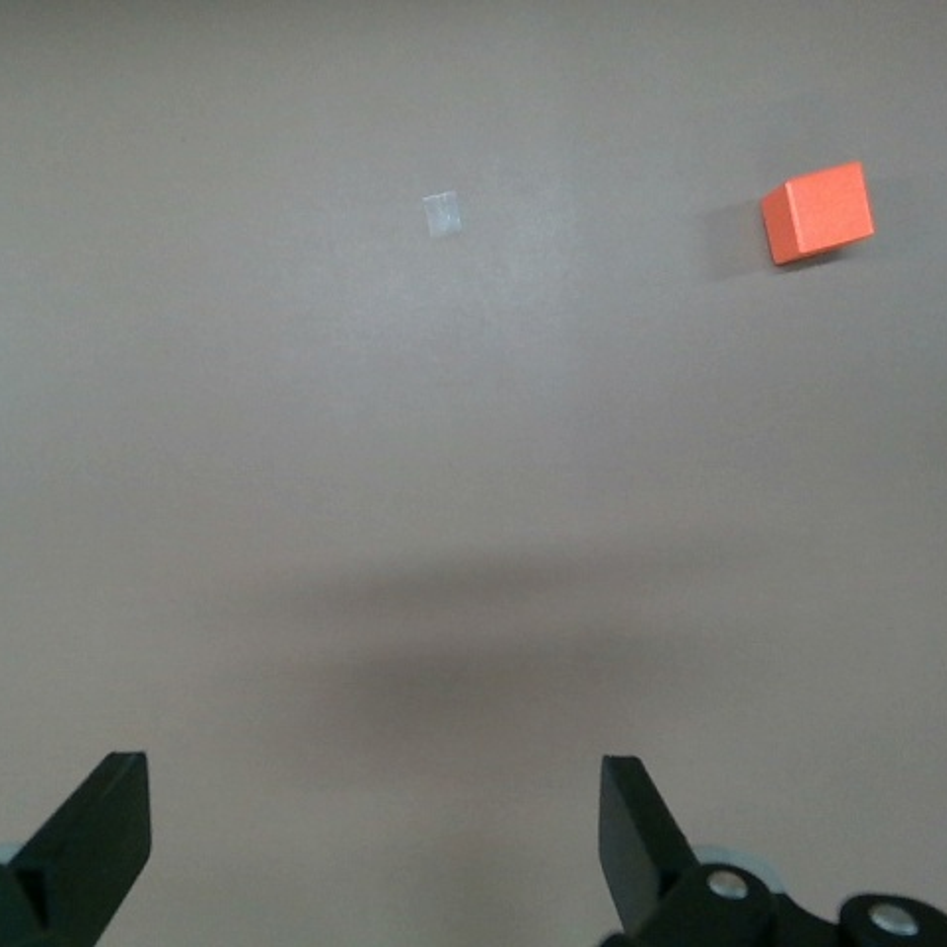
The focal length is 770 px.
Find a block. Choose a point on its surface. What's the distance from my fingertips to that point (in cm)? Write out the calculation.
Where the fingertips would meet: at (378, 771), depth ≈ 16.4 cm
Block: at (817, 212), depth ≈ 50.0 cm
Ahead = object depth - fingertip depth = 50.0 - 16.4 = 33.6 cm
Right of the fingertips ≈ 26.8 cm
Down from the fingertips ≈ -24.0 cm
Straight-line distance = √(ahead² + right² + down²) = √(33.6² + 26.8² + (-24.0)²) = 49.2 cm
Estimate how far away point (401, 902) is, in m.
0.633
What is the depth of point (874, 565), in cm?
57.1
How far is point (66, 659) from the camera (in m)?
0.629
